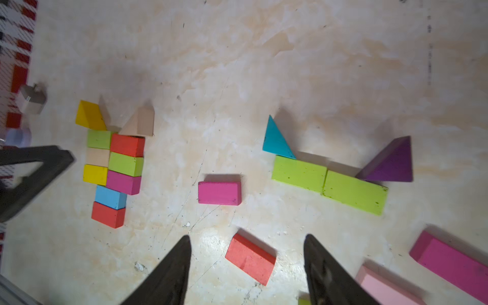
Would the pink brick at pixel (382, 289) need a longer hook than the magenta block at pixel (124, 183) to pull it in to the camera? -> no
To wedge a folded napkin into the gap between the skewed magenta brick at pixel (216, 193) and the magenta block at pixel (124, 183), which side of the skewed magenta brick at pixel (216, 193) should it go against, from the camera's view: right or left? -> left
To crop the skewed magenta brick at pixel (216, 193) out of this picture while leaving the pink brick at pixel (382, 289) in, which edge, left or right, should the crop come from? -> left
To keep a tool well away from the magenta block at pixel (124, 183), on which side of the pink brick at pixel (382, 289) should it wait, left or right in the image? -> right
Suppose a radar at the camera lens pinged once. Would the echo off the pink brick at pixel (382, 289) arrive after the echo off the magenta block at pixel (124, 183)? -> no
